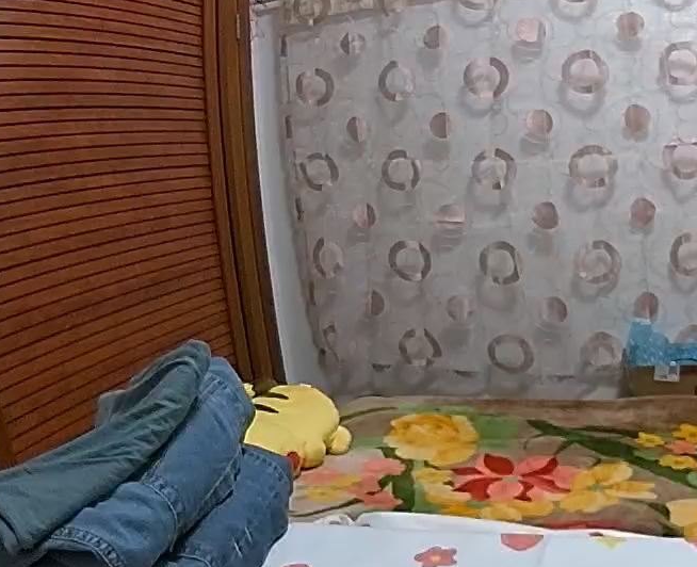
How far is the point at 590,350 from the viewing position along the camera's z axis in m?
2.155

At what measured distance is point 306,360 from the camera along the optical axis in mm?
2606

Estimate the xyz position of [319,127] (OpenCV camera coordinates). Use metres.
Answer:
(-0.124, -0.567, 2.433)

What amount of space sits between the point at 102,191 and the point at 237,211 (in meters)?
0.436

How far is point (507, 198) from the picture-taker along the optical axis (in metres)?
2.204

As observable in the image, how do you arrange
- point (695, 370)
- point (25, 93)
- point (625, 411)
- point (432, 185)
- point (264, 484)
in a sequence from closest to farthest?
point (264, 484)
point (25, 93)
point (625, 411)
point (695, 370)
point (432, 185)

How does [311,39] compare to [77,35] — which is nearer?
[77,35]

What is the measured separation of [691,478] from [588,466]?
7.22 inches

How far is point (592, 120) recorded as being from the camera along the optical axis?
206.4 centimetres

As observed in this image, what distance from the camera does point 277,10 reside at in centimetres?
242.4

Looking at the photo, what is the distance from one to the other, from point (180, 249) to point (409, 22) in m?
1.340

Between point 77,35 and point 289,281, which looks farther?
point 289,281

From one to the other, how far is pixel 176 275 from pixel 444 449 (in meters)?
0.632

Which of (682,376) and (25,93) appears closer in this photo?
(25,93)

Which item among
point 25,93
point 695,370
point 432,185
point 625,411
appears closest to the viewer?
point 25,93

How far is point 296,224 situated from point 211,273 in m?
1.144

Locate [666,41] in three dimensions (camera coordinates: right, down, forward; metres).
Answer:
(0.944, -0.835, 1.929)

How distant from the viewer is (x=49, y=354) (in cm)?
96.9

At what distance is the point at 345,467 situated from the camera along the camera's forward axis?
50.95 inches

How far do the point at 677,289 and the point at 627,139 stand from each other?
0.520 m

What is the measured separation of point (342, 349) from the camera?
253.3 cm

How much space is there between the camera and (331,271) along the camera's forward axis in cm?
250.1

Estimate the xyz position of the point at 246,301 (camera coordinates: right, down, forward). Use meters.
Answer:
(-0.228, 0.033, 1.521)
